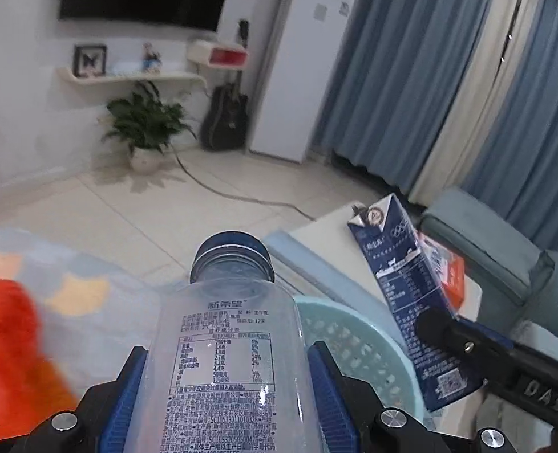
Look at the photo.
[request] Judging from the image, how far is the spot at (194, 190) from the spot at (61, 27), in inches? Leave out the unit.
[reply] 46.5
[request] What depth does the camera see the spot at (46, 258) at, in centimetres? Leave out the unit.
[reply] 27.5
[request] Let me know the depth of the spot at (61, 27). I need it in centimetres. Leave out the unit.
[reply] 122.3
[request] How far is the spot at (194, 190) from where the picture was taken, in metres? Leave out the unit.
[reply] 1.974
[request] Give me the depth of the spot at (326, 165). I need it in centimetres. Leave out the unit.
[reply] 299.2
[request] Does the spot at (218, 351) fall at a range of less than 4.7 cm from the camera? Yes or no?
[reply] No
